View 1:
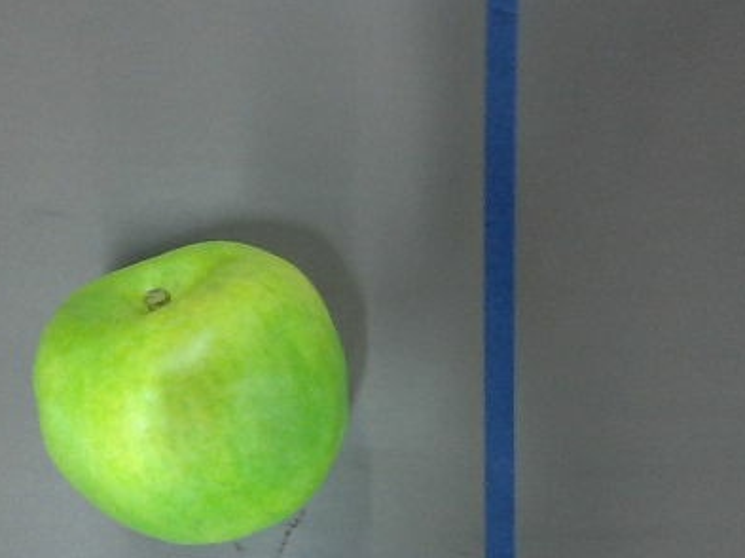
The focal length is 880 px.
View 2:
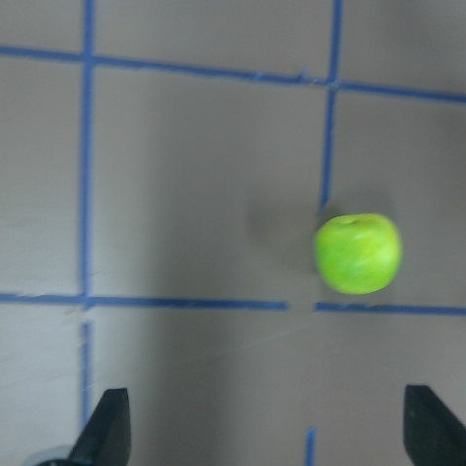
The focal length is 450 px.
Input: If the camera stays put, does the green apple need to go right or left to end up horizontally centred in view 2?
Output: left
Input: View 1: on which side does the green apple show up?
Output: left
